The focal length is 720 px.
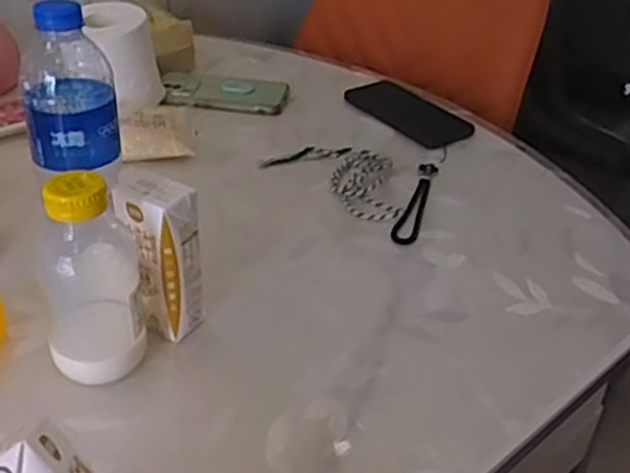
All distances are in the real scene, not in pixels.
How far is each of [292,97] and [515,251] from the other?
1.148 ft

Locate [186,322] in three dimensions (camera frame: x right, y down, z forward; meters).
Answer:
(-0.094, 0.063, 0.524)

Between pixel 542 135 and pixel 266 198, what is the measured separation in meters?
0.76

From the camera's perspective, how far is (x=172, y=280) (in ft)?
1.63

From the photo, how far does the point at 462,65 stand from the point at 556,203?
31.4cm

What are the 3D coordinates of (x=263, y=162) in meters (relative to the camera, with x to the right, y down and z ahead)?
(-0.053, -0.075, 0.739)

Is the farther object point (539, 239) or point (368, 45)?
point (368, 45)

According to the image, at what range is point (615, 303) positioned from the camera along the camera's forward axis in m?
0.59

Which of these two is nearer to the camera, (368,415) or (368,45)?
(368,415)

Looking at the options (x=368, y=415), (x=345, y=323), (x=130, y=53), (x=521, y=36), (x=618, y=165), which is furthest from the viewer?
(x=618, y=165)

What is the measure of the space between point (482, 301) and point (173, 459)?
0.28 metres

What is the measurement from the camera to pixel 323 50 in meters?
1.11

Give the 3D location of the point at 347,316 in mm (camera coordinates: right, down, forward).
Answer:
(25, 62, 558)

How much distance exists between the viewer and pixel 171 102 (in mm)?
832

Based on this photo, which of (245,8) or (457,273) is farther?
(245,8)

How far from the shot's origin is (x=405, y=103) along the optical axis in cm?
84.9

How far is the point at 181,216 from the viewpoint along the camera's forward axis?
1.577ft

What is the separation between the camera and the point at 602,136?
124.5 centimetres

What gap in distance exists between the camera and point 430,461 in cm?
45.7

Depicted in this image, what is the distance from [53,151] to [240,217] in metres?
0.22

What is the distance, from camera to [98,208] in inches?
16.92

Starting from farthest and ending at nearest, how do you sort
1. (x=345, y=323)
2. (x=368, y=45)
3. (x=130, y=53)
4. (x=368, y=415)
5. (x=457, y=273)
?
1. (x=368, y=45)
2. (x=130, y=53)
3. (x=457, y=273)
4. (x=345, y=323)
5. (x=368, y=415)

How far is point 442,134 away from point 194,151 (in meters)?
0.27
